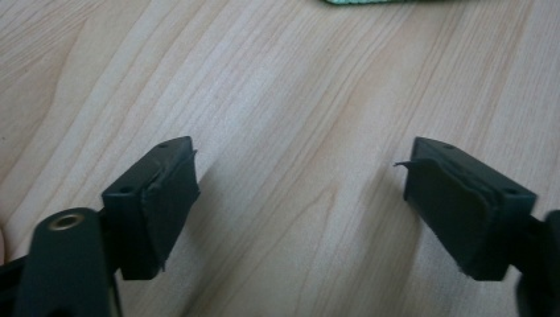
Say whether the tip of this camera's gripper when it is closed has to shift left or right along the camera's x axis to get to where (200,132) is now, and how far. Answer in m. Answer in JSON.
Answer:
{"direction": "left", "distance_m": 0.041}

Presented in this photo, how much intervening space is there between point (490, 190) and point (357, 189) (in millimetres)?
46

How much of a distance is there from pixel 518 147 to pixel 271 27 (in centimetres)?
11.3

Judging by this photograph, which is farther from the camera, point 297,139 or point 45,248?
point 297,139

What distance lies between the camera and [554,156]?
110mm

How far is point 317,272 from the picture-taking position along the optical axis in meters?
0.095

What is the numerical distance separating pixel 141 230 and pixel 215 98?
6.8cm

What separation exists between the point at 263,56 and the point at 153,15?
5.8cm

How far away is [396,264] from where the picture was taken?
9.6 centimetres

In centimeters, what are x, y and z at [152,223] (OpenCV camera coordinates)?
(-2.9, 1.5, 6.4)

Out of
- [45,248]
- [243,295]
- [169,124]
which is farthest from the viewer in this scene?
[169,124]

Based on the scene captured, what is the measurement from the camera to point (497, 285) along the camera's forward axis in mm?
93

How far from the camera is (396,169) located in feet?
0.352

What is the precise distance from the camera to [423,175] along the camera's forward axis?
81 mm

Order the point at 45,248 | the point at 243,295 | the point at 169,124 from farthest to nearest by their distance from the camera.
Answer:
1. the point at 169,124
2. the point at 243,295
3. the point at 45,248

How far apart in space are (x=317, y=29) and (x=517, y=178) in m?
0.100

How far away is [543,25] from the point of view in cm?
13.2

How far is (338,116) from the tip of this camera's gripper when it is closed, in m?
0.028

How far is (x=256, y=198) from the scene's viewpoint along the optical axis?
0.103 m

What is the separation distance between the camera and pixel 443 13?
0.441 ft

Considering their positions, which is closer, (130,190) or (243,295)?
(130,190)

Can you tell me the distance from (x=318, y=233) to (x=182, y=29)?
107 mm

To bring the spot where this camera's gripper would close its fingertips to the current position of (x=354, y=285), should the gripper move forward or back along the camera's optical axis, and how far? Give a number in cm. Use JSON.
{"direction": "back", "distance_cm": 2.0}

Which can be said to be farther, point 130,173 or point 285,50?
point 285,50

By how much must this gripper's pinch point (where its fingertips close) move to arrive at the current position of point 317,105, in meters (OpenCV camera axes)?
(0.006, -0.029, 0.003)

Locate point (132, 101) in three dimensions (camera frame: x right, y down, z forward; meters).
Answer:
(-0.060, -0.024, 0.117)

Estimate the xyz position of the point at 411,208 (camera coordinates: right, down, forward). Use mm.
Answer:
(47, 18, 102)
